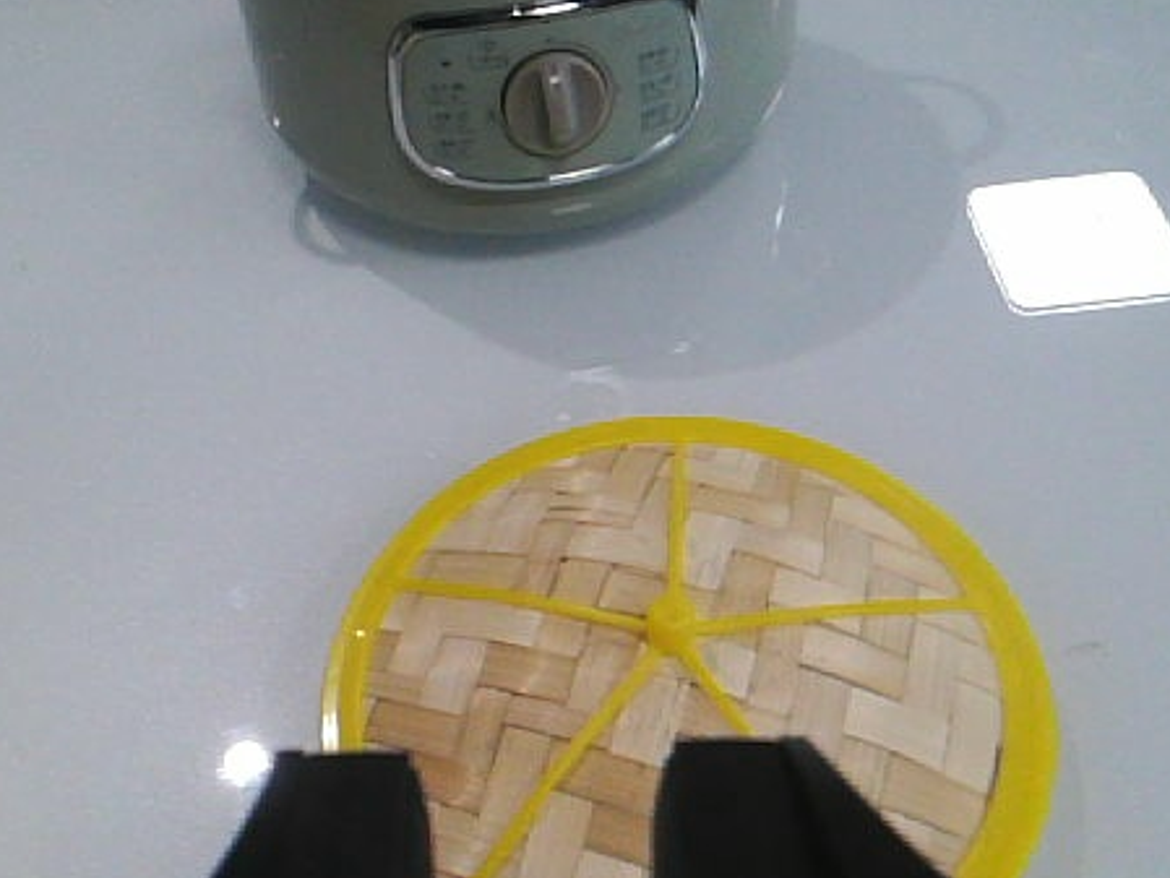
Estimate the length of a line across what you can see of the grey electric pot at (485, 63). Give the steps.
Actual size: about 22.4 cm
Edge pixels: (256, 65), (788, 65)
Size in the image = 788 - 256 = 532 px
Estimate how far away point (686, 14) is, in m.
0.48
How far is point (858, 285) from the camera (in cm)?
52.9
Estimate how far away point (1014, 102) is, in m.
0.60
